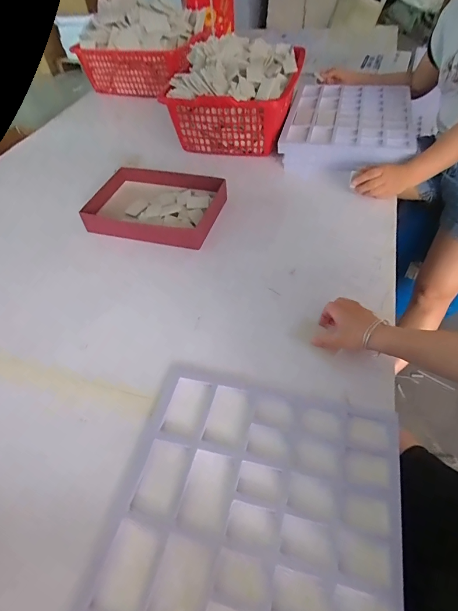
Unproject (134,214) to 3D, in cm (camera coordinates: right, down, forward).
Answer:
(-23.7, -22.7, 90.8)

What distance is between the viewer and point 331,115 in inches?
40.72

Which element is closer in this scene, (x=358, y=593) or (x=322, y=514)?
(x=358, y=593)

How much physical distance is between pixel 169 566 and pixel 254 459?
0.518 feet

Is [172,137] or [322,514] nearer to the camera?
[322,514]

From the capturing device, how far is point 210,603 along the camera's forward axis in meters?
0.396

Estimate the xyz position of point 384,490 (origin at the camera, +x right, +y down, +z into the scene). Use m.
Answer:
(0.197, 0.234, 0.458)

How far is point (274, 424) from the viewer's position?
530 mm

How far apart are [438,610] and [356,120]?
3.489 feet

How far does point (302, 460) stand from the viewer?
1.613 ft

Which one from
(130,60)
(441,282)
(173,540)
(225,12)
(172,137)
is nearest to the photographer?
(173,540)

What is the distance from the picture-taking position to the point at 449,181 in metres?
1.054

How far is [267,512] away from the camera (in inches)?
17.59

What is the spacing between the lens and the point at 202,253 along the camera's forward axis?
80.3 cm

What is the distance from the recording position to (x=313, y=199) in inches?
36.47

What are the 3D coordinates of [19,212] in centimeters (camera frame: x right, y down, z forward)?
(-54.2, -24.1, 93.8)

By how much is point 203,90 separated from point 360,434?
0.885 metres

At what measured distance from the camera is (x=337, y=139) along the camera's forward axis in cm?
97.8

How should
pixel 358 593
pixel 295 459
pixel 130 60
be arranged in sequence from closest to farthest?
pixel 358 593 → pixel 295 459 → pixel 130 60

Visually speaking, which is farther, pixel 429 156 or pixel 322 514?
pixel 429 156

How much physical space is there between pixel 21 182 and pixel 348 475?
976 mm

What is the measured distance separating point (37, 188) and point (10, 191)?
0.071 meters

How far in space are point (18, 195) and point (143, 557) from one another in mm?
879
